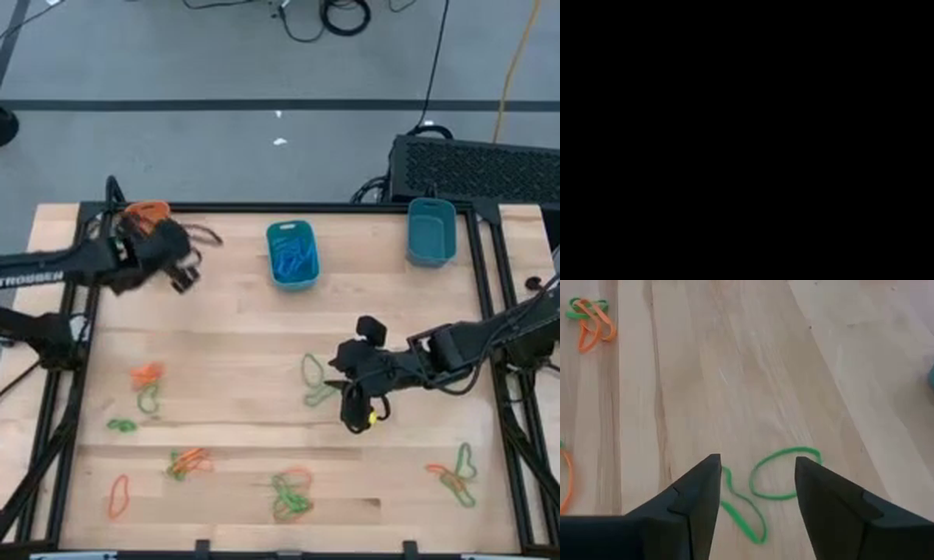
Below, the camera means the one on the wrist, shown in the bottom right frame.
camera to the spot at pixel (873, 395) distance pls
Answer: Depth: 273 mm.
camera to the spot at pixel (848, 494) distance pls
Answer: Depth: 72 mm.
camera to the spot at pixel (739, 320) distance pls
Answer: Depth: 319 mm.
